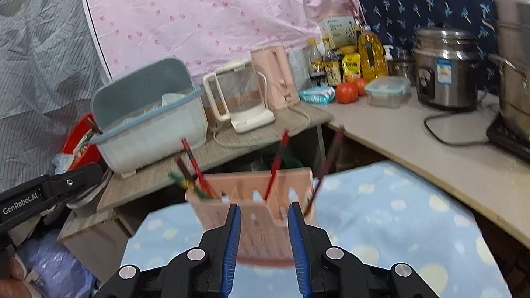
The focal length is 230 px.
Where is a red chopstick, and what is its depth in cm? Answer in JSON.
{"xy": [331, 157], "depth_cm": 28.5}
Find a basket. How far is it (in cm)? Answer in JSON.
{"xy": [265, 245], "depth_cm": 32.7}
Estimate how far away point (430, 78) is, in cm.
53.8
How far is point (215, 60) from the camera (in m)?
0.885
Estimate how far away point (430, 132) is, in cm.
48.2
